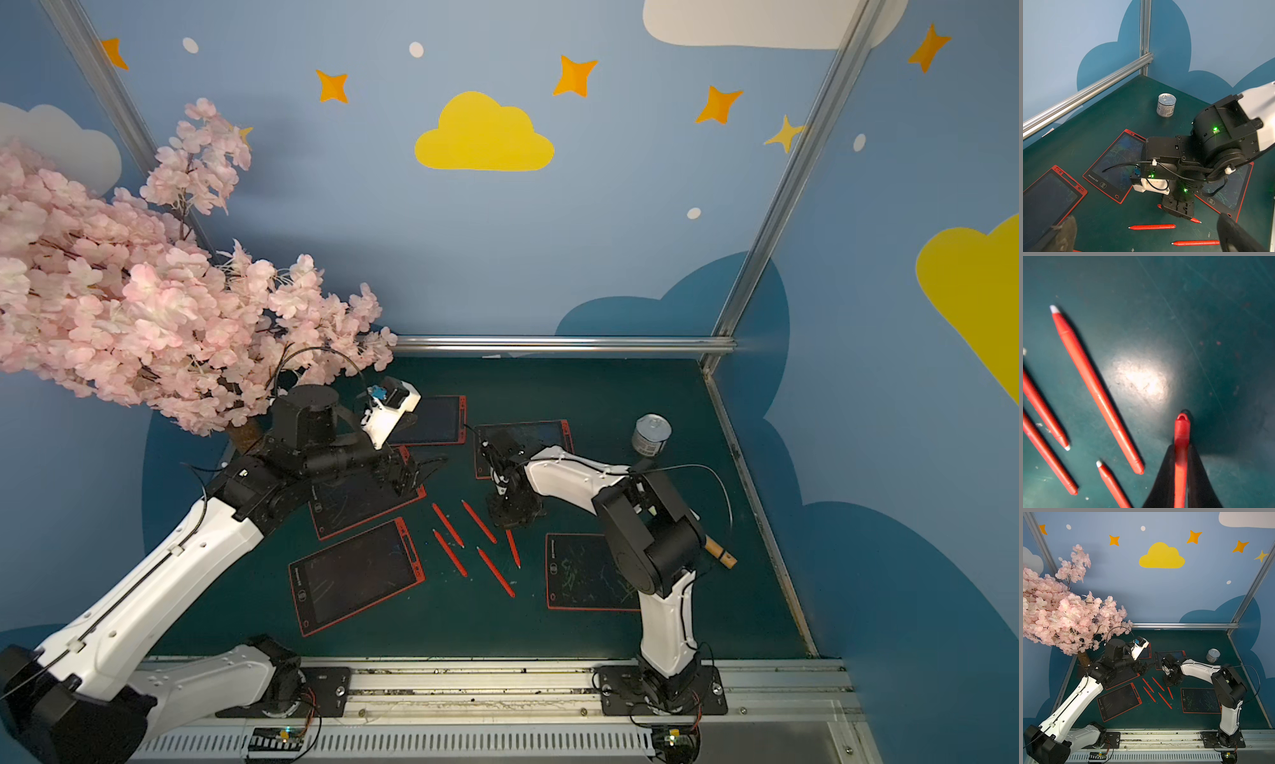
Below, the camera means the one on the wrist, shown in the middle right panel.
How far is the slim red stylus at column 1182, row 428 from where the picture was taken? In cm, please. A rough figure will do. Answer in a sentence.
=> In this image, the depth of the slim red stylus at column 1182, row 428 is roughly 8 centimetres.
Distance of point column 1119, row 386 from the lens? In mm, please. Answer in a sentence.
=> The z-distance from the camera to point column 1119, row 386 is 93 millimetres.
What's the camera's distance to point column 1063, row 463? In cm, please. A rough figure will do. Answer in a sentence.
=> Seen from the camera, point column 1063, row 463 lies at a depth of 15 centimetres.
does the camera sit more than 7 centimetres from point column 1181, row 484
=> Yes
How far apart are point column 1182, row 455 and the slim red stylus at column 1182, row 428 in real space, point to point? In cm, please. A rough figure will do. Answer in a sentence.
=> The actual distance between point column 1182, row 455 and the slim red stylus at column 1182, row 428 is close to 2 centimetres.
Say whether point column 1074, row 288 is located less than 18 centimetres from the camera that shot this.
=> Yes
